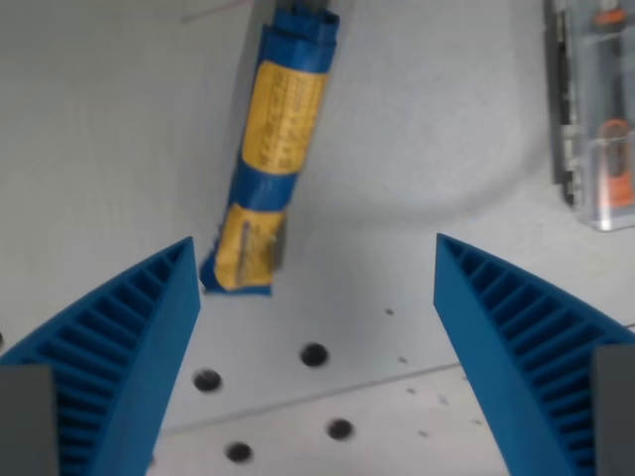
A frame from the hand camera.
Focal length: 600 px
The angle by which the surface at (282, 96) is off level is 17 degrees.
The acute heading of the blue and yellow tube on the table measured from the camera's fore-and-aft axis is 17 degrees.
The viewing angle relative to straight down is 25 degrees.
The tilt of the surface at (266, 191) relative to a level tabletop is 6 degrees.
